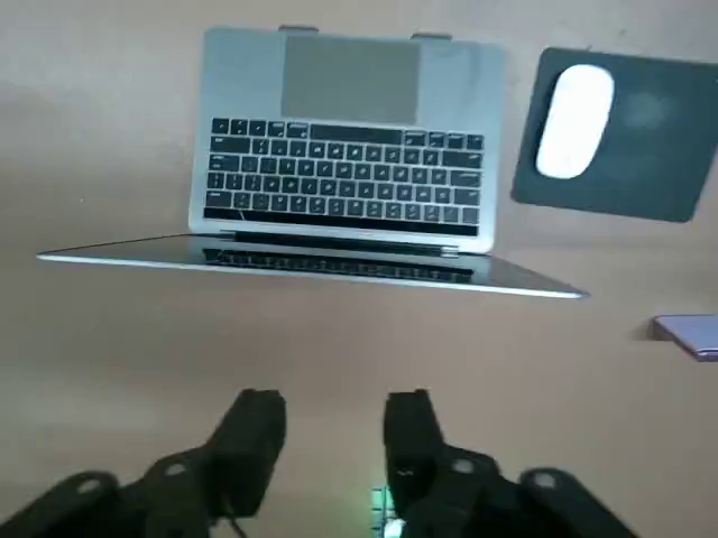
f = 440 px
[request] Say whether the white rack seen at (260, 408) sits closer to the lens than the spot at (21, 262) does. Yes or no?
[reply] White rack not visible.
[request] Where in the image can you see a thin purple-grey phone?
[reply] (691, 334)
